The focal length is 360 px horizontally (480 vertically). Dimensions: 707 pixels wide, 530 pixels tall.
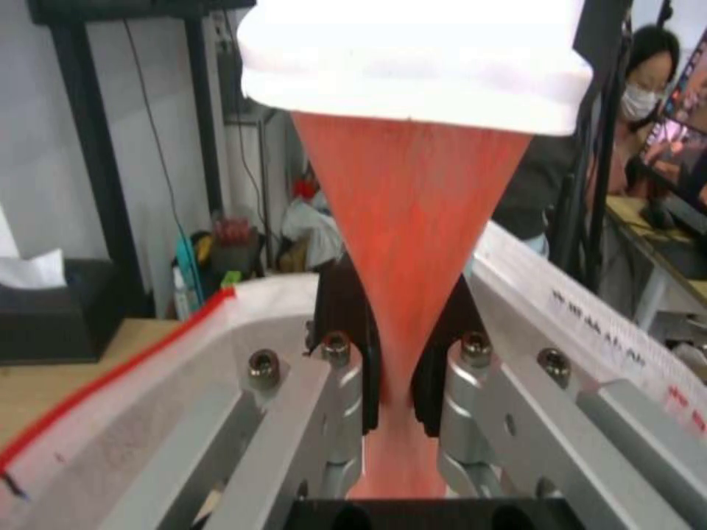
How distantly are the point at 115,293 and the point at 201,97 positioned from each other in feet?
2.129

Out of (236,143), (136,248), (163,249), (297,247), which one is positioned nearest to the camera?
(136,248)

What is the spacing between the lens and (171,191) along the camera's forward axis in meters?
0.996

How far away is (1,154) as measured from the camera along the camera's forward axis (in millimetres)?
616

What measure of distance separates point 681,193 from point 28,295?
1766 mm

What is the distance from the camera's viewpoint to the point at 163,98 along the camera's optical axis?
38.03 inches

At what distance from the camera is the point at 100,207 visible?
0.744 metres

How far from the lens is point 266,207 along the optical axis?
1774 mm

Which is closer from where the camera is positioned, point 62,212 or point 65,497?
point 65,497

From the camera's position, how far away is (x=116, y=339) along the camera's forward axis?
66.6 cm

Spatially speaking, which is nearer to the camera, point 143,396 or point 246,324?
point 143,396

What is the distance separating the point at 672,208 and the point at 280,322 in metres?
1.617

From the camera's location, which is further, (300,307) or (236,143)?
(236,143)

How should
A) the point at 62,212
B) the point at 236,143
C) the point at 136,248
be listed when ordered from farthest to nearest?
the point at 236,143 → the point at 136,248 → the point at 62,212

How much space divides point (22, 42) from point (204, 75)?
1.757 ft

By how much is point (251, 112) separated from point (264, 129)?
88 mm

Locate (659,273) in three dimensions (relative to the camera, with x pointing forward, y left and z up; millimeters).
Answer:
(1168, -1002, -9)

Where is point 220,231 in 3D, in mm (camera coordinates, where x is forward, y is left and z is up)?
(1200, 452, 95)

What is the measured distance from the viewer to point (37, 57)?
2.133ft

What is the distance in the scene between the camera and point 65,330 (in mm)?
592

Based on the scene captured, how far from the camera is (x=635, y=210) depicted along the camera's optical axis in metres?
1.402

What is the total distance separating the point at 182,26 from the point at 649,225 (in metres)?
1.666

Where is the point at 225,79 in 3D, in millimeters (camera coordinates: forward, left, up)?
(1530, 557, 616)
